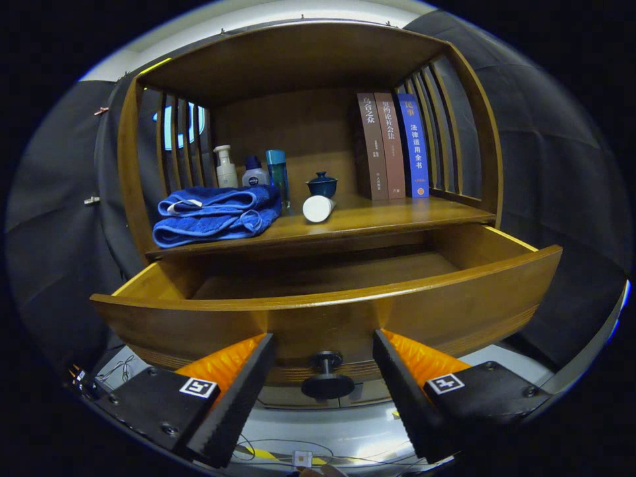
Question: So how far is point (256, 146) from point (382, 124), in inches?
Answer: 13.3 in

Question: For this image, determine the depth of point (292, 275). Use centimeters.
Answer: 38.3 cm

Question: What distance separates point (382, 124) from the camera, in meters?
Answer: 0.364 m

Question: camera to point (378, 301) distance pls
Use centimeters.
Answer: 12.4 cm

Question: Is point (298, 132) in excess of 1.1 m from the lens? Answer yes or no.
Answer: no

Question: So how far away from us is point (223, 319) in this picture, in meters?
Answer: 0.127 m

